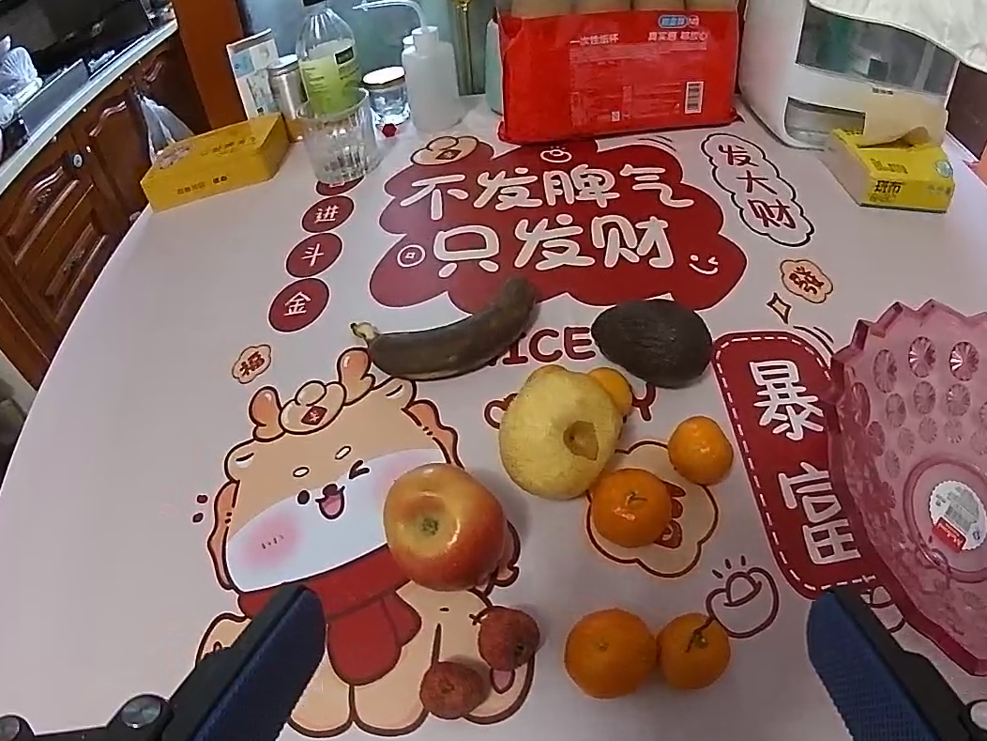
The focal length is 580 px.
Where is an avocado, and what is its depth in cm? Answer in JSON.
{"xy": [653, 345], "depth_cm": 36.3}
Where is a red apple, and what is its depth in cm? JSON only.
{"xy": [444, 525], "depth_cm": 28.1}
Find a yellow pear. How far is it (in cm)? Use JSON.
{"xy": [559, 431], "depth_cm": 30.4}
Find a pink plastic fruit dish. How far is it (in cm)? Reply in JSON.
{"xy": [986, 486], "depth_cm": 33.8}
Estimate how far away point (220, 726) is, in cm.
6.8
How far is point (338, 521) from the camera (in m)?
0.335
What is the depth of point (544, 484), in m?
0.311
